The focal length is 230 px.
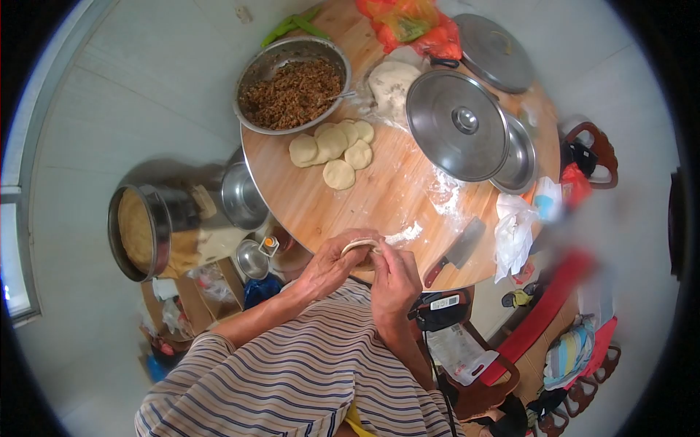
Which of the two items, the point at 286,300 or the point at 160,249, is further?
the point at 160,249

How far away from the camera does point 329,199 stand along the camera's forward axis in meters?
0.684

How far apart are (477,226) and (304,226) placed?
1.859 feet

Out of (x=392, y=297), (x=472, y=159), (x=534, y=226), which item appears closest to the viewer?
(x=392, y=297)

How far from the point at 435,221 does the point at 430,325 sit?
589 millimetres

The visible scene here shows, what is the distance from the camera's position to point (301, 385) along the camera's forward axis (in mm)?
202

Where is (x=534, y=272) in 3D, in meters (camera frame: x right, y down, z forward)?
(1.496, 0.384, 1.235)

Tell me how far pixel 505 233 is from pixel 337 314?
62.5 centimetres

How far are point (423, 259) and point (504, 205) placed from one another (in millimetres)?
346

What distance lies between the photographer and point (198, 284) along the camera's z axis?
1321 mm

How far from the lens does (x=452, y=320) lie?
3.118 ft

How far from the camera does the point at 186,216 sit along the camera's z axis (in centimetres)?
75.4

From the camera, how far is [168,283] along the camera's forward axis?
1118 millimetres

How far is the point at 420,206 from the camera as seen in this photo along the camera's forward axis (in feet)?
2.166

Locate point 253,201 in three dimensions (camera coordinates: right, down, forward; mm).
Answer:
(-501, -125, 1195)

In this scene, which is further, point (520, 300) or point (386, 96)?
point (520, 300)

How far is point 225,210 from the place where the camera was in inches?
41.16

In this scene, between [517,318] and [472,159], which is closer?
[472,159]

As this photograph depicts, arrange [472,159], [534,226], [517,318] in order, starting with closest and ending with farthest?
[472,159] → [534,226] → [517,318]

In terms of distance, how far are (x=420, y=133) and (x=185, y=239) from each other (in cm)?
91.7

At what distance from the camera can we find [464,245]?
0.661 meters

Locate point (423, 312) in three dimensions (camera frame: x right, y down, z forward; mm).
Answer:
(384, 427, 964)

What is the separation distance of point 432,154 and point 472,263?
0.391 m
